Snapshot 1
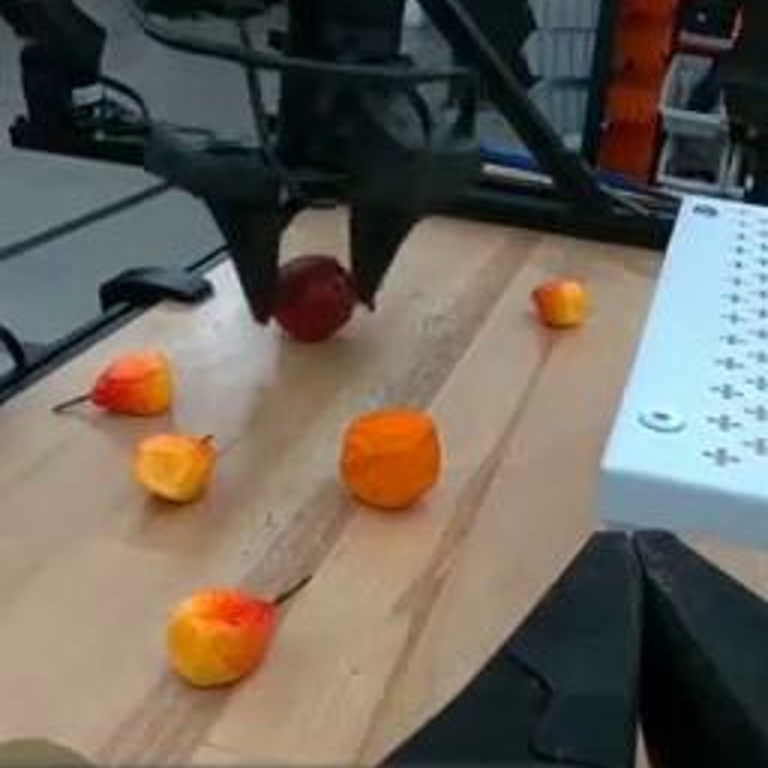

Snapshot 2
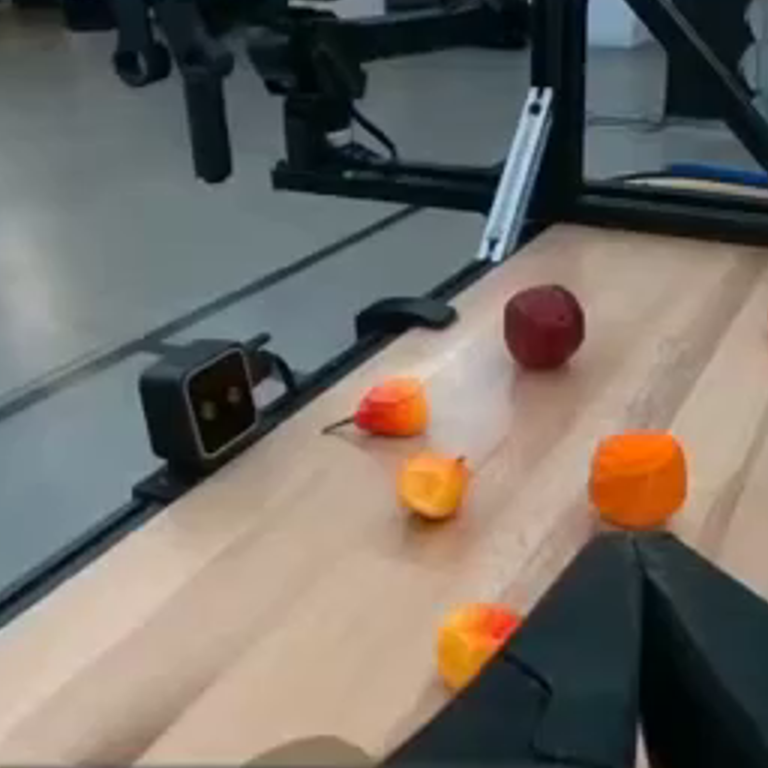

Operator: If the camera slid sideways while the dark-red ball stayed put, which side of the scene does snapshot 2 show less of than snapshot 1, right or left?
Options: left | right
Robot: right
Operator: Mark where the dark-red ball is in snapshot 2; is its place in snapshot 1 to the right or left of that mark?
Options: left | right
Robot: left
